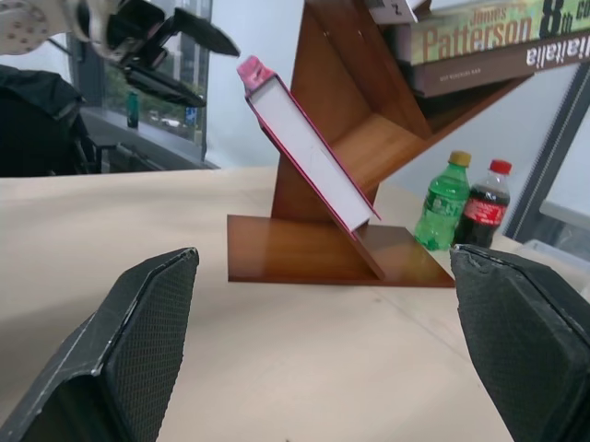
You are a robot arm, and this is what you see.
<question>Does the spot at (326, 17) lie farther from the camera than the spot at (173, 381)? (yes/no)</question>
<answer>yes</answer>
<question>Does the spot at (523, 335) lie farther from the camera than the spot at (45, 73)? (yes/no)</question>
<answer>no</answer>
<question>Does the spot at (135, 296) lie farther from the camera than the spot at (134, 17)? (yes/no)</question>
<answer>no</answer>
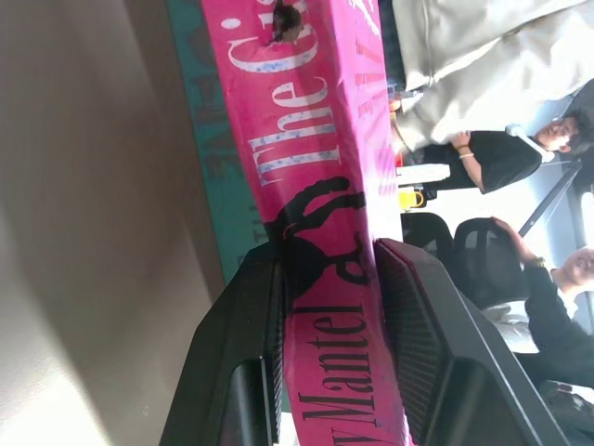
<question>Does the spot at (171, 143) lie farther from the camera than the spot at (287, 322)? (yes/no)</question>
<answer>yes</answer>
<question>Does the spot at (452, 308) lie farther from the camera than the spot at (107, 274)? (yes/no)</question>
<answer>no</answer>
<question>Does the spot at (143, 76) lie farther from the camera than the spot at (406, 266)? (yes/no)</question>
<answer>yes</answer>
